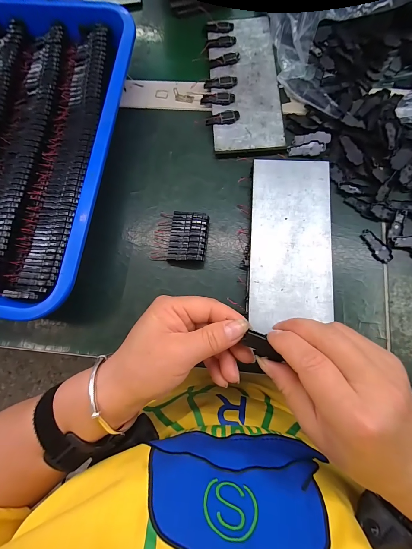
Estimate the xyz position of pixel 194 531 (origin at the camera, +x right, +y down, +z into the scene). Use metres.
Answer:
(-0.007, 0.164, 0.165)

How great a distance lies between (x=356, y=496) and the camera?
20.4 centimetres

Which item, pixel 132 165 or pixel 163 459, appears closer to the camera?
pixel 163 459

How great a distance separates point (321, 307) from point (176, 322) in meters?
0.140

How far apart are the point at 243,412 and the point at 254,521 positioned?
0.322 ft

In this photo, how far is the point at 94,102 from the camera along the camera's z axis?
0.280 meters

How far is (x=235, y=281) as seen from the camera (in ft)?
0.888

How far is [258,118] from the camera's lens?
0.300 m

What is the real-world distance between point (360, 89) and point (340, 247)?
0.644ft

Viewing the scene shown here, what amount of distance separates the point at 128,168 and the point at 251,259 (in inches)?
6.93

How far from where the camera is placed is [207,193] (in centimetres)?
29.3

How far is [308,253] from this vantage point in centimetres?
25.7

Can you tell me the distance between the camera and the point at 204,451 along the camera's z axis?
0.210 m

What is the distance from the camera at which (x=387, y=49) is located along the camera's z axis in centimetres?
31.6

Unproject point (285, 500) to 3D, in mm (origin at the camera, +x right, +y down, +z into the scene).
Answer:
(57, 161, 185)

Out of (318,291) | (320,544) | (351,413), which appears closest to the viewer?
(351,413)

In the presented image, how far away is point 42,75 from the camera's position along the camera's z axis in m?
0.294

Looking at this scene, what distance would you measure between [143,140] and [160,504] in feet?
1.131

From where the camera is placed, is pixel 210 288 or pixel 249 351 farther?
pixel 210 288

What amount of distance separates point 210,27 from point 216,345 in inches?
15.64

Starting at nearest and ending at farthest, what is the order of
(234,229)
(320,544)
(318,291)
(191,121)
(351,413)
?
(351,413), (320,544), (318,291), (234,229), (191,121)

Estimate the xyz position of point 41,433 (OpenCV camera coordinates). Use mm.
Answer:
(-129, 124, 203)

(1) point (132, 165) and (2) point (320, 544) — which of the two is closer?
(2) point (320, 544)
